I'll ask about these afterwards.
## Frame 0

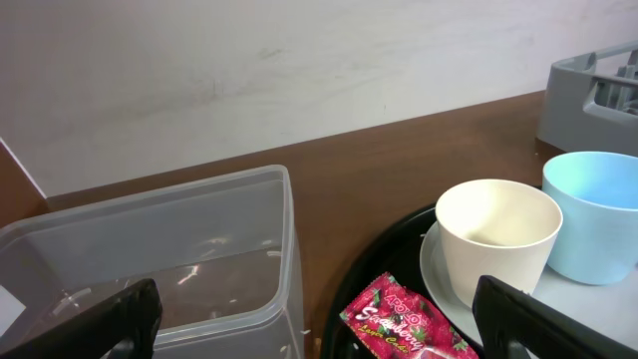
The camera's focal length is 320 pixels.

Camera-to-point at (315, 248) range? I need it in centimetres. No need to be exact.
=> 36
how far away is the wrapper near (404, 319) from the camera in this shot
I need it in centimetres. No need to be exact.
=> 25
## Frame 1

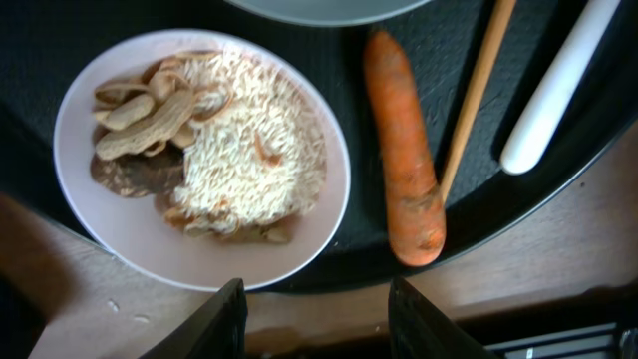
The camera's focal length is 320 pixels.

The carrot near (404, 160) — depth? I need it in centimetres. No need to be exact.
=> 16
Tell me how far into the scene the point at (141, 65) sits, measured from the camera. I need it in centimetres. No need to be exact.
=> 13
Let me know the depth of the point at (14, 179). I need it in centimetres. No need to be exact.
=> 17
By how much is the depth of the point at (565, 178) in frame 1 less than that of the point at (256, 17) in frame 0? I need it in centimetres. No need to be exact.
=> 34
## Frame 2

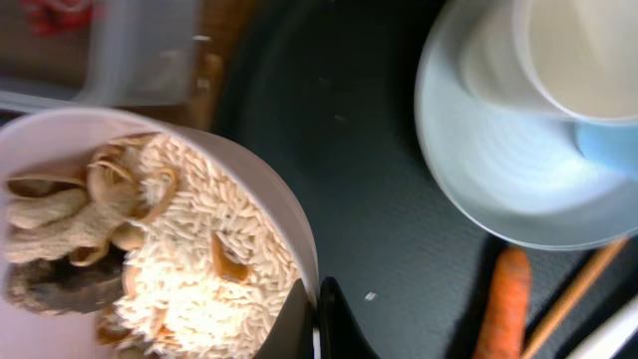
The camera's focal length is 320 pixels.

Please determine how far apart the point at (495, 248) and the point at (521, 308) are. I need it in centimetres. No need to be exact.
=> 4
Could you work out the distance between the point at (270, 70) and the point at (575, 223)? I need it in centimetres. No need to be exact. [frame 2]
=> 23
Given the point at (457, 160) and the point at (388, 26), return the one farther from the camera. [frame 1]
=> point at (457, 160)
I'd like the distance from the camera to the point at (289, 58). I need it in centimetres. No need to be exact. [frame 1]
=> 16
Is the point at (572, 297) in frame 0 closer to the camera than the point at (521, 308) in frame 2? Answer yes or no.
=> No.
